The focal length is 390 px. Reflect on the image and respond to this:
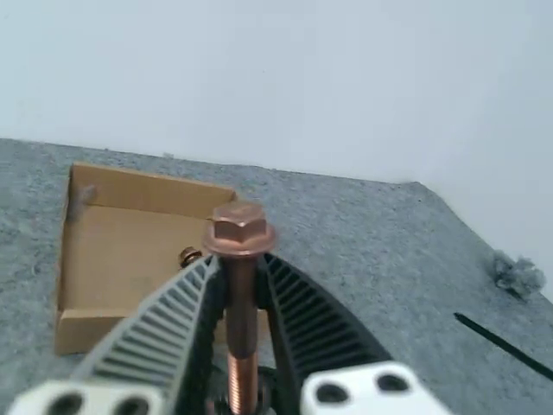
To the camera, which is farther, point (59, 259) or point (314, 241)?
point (314, 241)

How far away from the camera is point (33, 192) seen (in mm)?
339

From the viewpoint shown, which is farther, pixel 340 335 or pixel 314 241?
pixel 314 241

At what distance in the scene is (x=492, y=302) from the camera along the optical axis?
0.50 meters

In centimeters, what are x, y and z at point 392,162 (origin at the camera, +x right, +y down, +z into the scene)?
(20.6, -8.1, 67.8)

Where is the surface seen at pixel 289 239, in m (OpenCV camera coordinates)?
(0.017, 0.034, 0.436)

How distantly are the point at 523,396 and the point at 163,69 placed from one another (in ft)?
1.58

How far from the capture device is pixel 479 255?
0.61m

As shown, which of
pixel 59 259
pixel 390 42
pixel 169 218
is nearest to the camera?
pixel 59 259

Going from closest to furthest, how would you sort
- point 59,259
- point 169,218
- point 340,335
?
point 340,335 < point 59,259 < point 169,218

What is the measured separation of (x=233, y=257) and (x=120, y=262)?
0.23m

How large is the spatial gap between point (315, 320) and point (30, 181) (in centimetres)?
34.8

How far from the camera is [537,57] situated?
59.7 cm

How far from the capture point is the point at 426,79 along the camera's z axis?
1.908ft

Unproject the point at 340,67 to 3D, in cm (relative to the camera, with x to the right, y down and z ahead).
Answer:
(8.5, -18.2, 50.2)

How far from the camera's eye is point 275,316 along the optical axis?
9.7 centimetres

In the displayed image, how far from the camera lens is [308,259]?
1.372 ft

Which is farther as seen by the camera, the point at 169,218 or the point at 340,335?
the point at 169,218

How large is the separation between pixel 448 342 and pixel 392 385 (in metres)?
0.37

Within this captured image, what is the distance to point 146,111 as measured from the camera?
42.6 centimetres

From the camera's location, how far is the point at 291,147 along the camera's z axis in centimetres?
55.2

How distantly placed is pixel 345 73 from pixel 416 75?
0.13 m

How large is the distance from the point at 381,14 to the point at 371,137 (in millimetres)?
186
